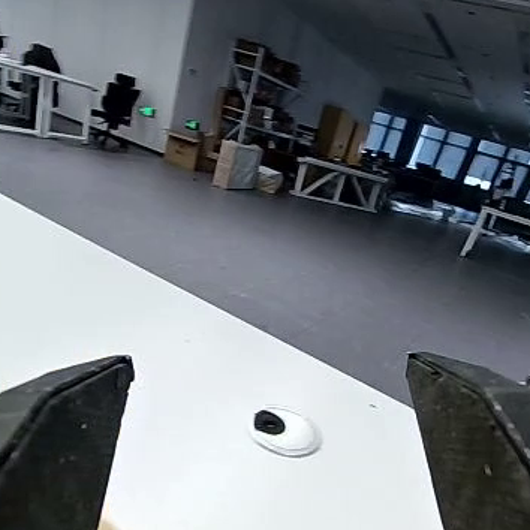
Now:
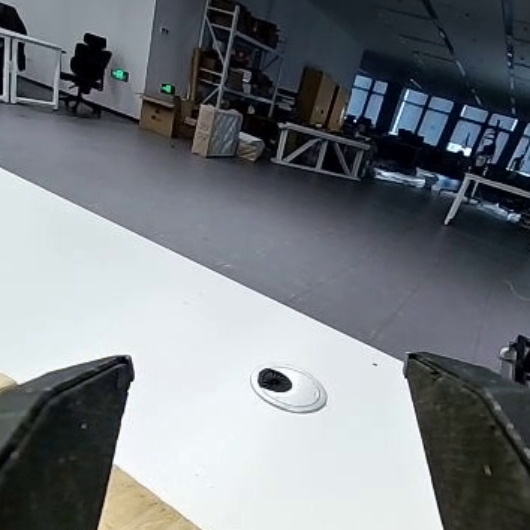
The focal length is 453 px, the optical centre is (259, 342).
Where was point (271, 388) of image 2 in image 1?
[266, 430]
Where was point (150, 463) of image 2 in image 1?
[135, 509]
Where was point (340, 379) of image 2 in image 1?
[336, 423]
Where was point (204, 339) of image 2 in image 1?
[203, 379]
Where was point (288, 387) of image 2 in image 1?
[282, 429]
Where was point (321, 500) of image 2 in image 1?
out of view
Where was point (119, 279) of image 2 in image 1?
[125, 317]
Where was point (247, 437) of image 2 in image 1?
[237, 483]
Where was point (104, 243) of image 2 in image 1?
[114, 281]
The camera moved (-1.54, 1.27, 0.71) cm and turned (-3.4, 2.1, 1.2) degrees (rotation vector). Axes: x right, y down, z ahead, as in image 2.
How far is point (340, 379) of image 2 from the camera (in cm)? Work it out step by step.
Same point in image 1: (336, 423)
Lens distortion: small
Corrected for the turn = (336, 423) rotated by (3.4, -2.1, -1.2) degrees = (320, 394)
Shift in x = 320 - 340 = -20 px
Pixels from centre = 320 - 259 = 61 px
Depth = (focal length * move right - pixels from centre * move ahead) / shift = (453 * (-1.54) - 61 * 0.71) / (-20) = (-697.62 - 43.31) / (-20) = -740.93 / (-20) = 37.0 cm
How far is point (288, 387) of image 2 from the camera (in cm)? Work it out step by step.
Same point in image 1: (282, 429)
Lens distortion: small
Corrected for the turn = (282, 429) rotated by (3.4, -2.1, -1.2) degrees = (267, 401)
Shift in x = 267 - 288 = -21 px
Pixels from centre = 267 - 259 = 8 px
Depth = (focal length * move right - pixels from centre * move ahead) / shift = (453 * (-1.54) - 8 * 0.71) / (-21) = (-697.62 - 5.68) / (-21) = -703.3 / (-21) = 33.5 cm
